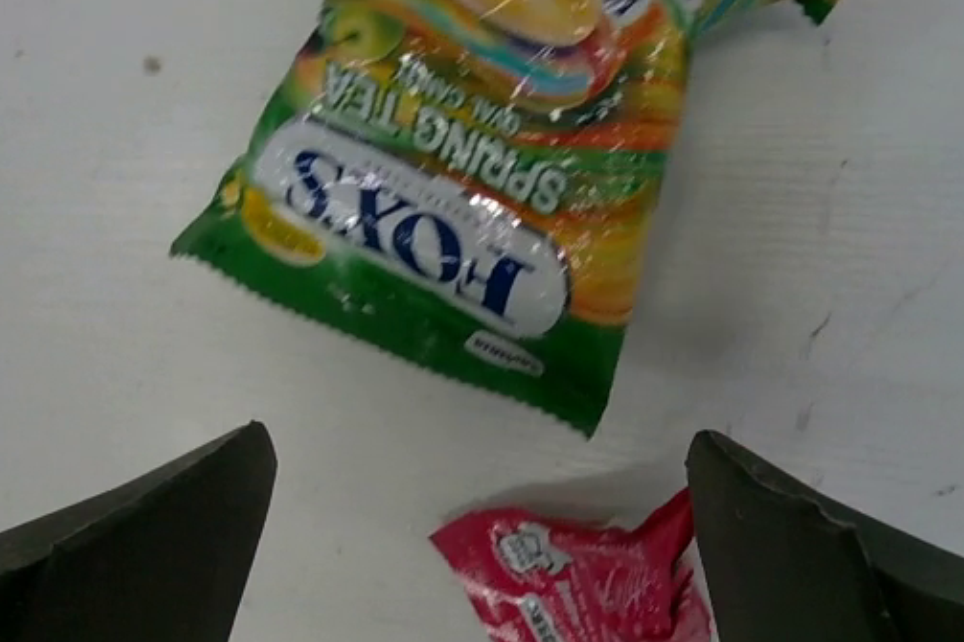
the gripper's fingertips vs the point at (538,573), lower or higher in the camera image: higher
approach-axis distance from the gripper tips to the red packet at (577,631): 7 millimeters
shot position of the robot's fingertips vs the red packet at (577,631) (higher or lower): higher
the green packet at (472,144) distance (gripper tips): 84 millimeters
